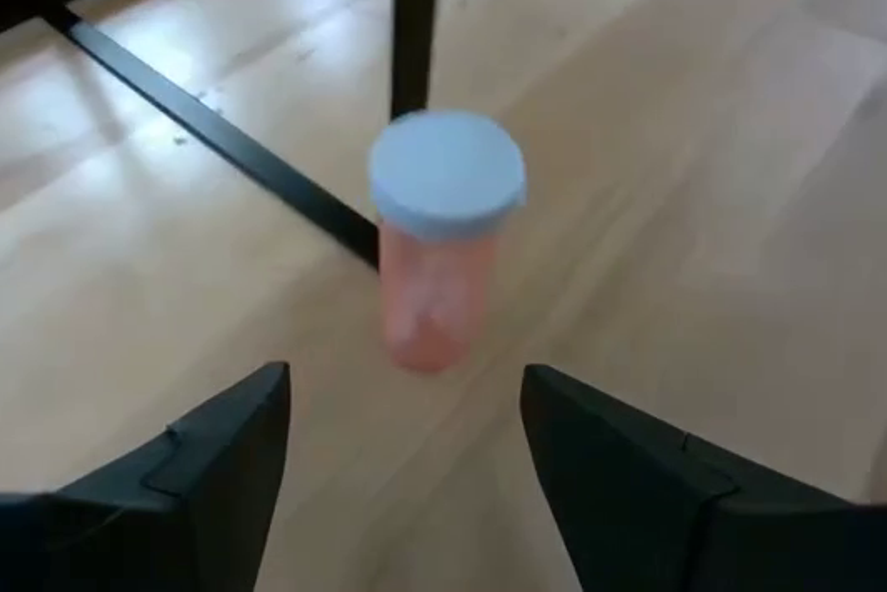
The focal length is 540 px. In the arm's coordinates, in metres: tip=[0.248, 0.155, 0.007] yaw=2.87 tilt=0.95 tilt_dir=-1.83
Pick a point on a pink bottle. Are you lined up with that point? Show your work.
Pink bottle: at (439, 242)
Where the gripper would land if lowered straight down: (412, 428)
Error right in the picture ≈ 0.003 m
Error up in the picture ≈ 0.012 m
Picture right, in the arm's axes = (cos(yaw), sin(yaw)) = (cos(2.87), sin(2.87)) = (-0.963, 0.268)
Picture up, in the arm's axes = (-sin(yaw), cos(yaw)) = (-0.268, -0.963)
Move = error right × picture right + error up × picture up = 0.003 × (-0.963, 0.268) + 0.012 × (-0.268, -0.963) = (-0.006, -0.011) m
New position = tip + move = (0.248, 0.155) + (-0.006, -0.011) = (0.242, 0.144) m
Distance to move = √((-0.006)² + (-0.011)²) = 0.013 m
Lined up (within 0.02 m)? 0.013 < 0.02, so yes
